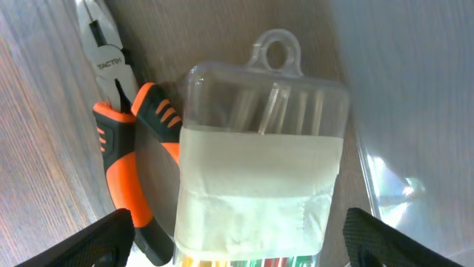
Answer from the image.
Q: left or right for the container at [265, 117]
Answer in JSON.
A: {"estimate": "right"}
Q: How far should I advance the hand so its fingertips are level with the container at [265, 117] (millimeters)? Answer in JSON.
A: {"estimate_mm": 15}
